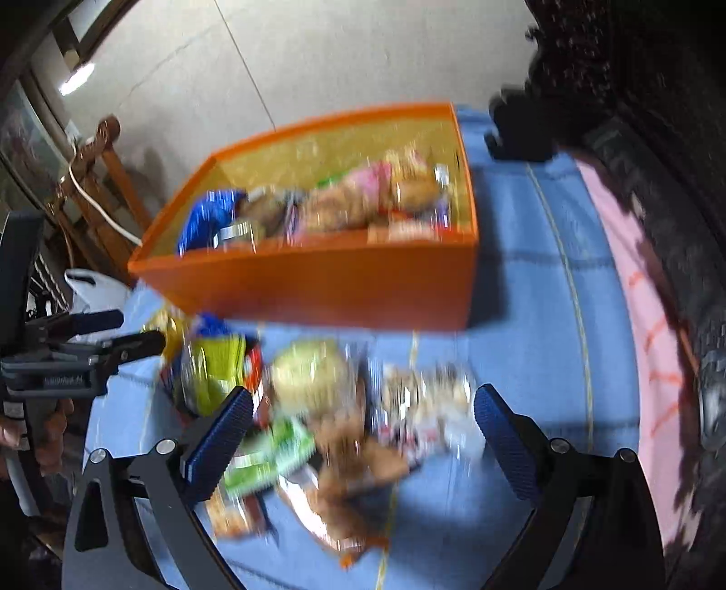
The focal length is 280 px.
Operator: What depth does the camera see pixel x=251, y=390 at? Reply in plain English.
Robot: The distance between the camera and pixel x=251, y=390 comes out to 7.6 inches.
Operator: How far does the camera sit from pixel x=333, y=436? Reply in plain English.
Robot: From the look of it, pixel x=333, y=436 is 6.8 inches from the camera.
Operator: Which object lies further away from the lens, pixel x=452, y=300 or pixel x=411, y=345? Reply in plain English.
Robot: As for pixel x=452, y=300 and pixel x=411, y=345, the farther away is pixel x=411, y=345.
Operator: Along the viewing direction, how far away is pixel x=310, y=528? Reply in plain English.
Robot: The depth at pixel x=310, y=528 is 5.7 inches.
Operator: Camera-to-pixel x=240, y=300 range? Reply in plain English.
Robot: Seen from the camera, pixel x=240, y=300 lies at a depth of 9.3 inches.
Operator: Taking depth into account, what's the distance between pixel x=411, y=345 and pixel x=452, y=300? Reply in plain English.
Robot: Between pixel x=411, y=345 and pixel x=452, y=300, the distance is 2.6 inches.
